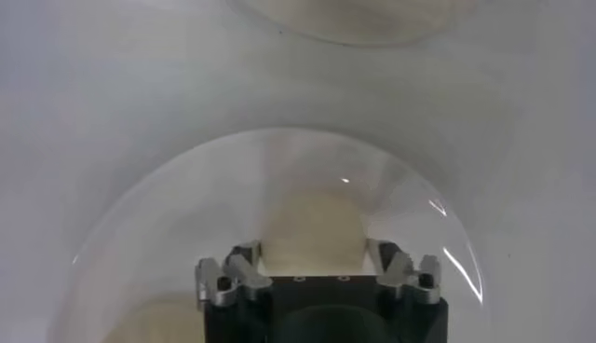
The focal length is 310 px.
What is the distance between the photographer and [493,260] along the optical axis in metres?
0.26

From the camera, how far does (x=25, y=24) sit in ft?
0.69

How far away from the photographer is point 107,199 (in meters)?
0.22

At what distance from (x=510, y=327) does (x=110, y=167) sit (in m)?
0.35

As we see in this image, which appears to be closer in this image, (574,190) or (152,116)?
(152,116)

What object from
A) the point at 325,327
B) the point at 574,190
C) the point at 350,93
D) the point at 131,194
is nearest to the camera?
the point at 325,327

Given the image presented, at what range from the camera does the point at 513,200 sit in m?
0.26

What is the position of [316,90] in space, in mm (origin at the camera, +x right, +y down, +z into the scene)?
(11, -64, 236)

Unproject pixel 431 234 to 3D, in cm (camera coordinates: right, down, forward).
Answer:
(10.5, 4.8, 24.8)

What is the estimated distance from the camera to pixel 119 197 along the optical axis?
21.9cm

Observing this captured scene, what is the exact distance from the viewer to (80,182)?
0.21m

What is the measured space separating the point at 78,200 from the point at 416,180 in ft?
0.81

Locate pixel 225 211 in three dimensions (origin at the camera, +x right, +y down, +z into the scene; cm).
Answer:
(-5.5, 2.6, 22.5)

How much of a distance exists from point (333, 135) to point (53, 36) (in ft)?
0.68

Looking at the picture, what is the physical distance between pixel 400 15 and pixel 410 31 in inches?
0.56

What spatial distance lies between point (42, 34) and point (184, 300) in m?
0.21

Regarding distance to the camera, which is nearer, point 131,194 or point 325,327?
point 325,327

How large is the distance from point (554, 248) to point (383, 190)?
0.559 feet

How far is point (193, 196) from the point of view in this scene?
21.9cm

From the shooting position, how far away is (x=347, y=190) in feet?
0.76

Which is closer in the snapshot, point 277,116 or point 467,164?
point 277,116

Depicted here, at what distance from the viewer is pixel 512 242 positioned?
0.26 m

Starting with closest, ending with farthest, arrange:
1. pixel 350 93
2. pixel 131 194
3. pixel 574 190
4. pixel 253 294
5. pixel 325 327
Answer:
pixel 325 327 < pixel 253 294 < pixel 131 194 < pixel 350 93 < pixel 574 190
